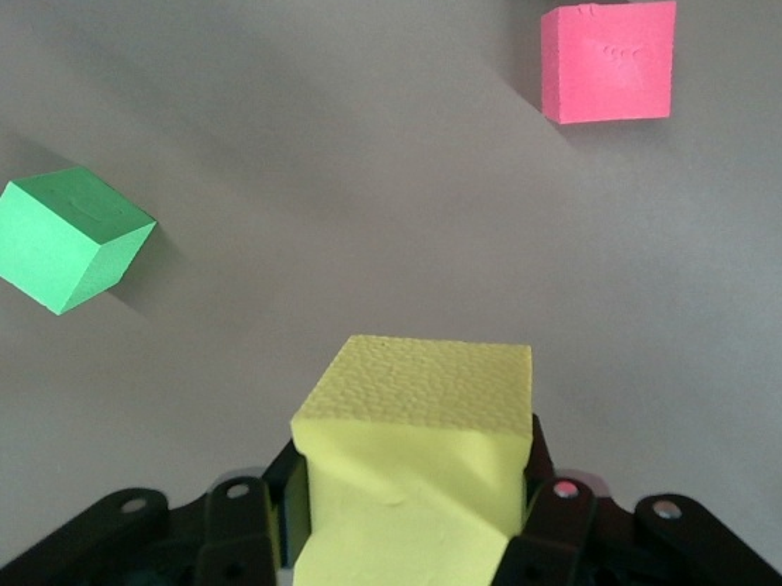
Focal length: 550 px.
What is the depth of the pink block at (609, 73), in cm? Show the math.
Actual span: about 5.8 cm
Opposite edges: (608, 4), (610, 118)
Span in pixels = sqrt((610 - 608)^2 + (118 - 4)^2) = 114 px
Depth = focal length * actual span / span in pixels = 550 * 5.8 / 114 = 28.0 cm
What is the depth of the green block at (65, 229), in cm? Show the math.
Actual span: about 8.4 cm
Opposite edges: (24, 292), (99, 179)
Span in pixels = sqrt((99 - 24)^2 + (292 - 179)^2) = 136 px
Depth = focal length * actual span / span in pixels = 550 * 8.4 / 136 = 34.0 cm
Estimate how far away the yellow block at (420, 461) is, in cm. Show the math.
Actual span: about 5.2 cm
Opposite edges: (309, 461), (526, 461)
Span in pixels = 526 - 309 = 217 px
Depth = focal length * actual span / span in pixels = 550 * 5.2 / 217 = 13.2 cm
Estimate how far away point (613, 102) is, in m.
0.30
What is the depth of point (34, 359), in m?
0.42
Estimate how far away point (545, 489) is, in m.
0.12
